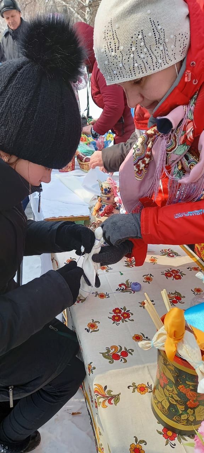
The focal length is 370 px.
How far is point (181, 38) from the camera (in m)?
0.806
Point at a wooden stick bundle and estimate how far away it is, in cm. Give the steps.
Position in the image: (153, 312)
Opposite edges: (144, 292), (160, 328)
Apparent size = √((160 - 144)² + (328 - 292)²) = 39 px
True size ≈ 6.8 cm
Depth = focal length · true size / apparent size = 370 · 6.8 / 39 = 64.5 cm
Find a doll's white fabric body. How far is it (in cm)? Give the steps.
Position in the image: (90, 263)
Opposite edges: (83, 296), (100, 226)
Apparent size = √((100 - 83)² + (296 - 226)²) = 72 px
True size ≈ 18.8 cm
Depth = focal length · true size / apparent size = 370 · 18.8 / 72 = 96.6 cm
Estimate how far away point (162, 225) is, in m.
0.928
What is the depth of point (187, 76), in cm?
83.5
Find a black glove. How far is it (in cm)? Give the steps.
Position in the image: (72, 277)
Opposite edges: (69, 263), (75, 302)
Apparent size = √((75 - 69)² + (302 - 263)²) = 39 px
True size ≈ 10.0 cm
Depth = focal length · true size / apparent size = 370 · 10.0 / 39 = 94.9 cm
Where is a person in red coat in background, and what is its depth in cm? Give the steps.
Position in the image: (105, 96)
Opposite edges: (81, 22), (120, 142)
Apparent size = √((120 - 81)² + (142 - 22)²) = 126 px
True size ≈ 66.8 cm
Depth = focal length · true size / apparent size = 370 · 66.8 / 126 = 196.2 cm
